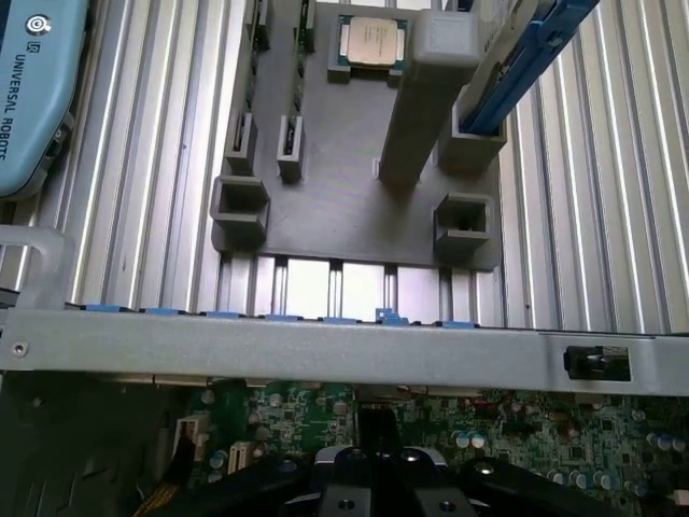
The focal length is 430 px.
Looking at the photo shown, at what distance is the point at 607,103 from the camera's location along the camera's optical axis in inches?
13.78

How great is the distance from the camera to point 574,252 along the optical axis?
0.316 meters

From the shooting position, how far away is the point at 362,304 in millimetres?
300

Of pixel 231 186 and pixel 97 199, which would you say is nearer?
pixel 231 186

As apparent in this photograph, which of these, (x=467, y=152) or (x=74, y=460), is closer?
(x=74, y=460)

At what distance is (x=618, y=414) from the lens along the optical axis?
266 millimetres

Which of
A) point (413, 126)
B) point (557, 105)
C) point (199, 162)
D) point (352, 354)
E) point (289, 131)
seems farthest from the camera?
point (557, 105)

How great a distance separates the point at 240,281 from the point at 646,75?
0.379m

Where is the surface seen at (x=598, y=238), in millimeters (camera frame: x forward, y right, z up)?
(320, 194, 19)

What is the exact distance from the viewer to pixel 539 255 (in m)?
0.315

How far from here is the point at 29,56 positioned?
0.961 ft

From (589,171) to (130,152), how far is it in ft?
1.177

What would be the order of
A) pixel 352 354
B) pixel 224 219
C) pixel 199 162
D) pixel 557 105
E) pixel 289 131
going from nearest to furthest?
pixel 352 354 → pixel 224 219 → pixel 289 131 → pixel 199 162 → pixel 557 105

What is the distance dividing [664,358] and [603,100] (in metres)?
0.306

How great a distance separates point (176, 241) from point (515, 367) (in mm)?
256

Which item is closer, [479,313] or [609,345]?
[609,345]

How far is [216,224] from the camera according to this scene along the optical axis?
30.1 cm

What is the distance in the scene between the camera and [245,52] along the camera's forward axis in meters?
0.319

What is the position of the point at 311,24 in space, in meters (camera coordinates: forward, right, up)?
(0.316, -0.024, 0.180)

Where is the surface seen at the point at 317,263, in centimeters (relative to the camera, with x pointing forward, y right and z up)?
(30.5, -1.9, 0.0)

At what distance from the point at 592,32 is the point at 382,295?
0.990ft

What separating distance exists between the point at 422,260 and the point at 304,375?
20.1 centimetres

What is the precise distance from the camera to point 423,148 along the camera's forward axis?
0.878ft
